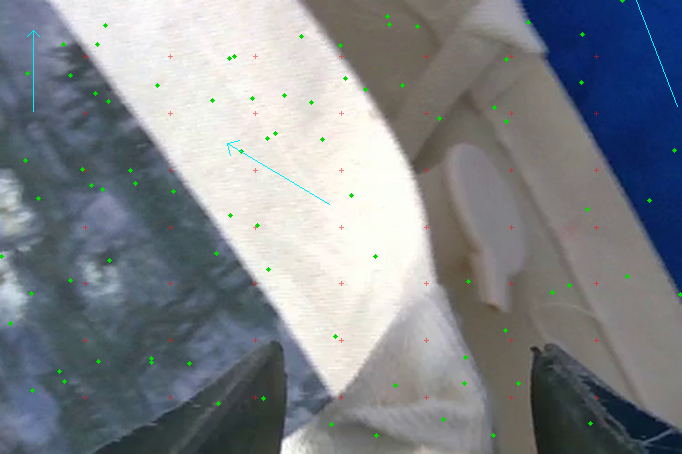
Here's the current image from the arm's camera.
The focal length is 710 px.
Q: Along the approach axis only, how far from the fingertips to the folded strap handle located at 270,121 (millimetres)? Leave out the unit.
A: 44
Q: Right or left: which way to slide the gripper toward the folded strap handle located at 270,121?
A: left
